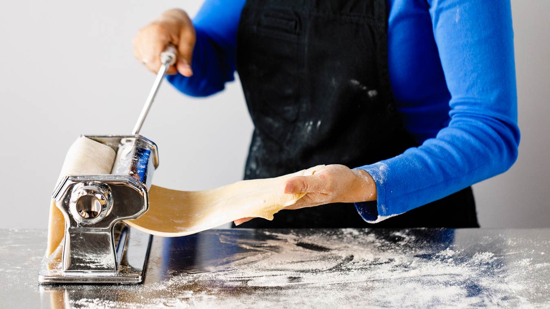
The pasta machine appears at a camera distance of 76.2 centimetres.
